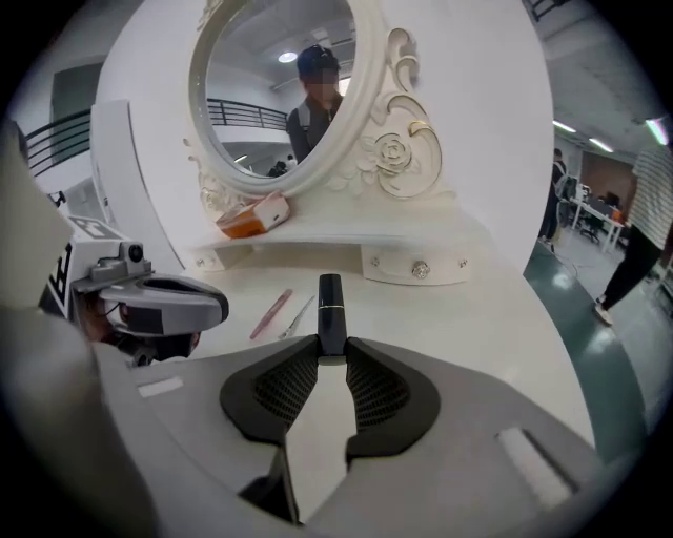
How far is the tube at (330, 308) from me, looking through this camera in cm? Digits only.
Answer:
12
Hey, how wide's the tube at (330, 308) in cm? Digits only.
Answer:
2
